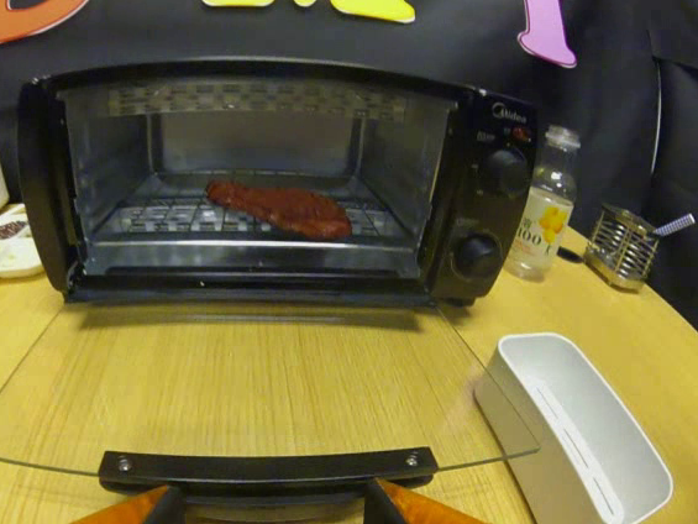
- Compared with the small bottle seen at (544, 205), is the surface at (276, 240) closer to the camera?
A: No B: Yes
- B
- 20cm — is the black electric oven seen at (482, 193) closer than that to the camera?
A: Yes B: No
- B
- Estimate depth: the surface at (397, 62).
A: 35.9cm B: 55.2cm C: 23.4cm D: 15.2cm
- B
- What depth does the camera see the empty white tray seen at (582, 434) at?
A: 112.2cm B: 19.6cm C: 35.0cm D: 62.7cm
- B
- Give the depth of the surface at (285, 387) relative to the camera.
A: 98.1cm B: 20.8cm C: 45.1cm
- B
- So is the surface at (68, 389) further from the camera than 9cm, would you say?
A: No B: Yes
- B
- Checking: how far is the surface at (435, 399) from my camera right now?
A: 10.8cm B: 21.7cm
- B
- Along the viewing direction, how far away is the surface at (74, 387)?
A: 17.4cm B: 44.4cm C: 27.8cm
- A
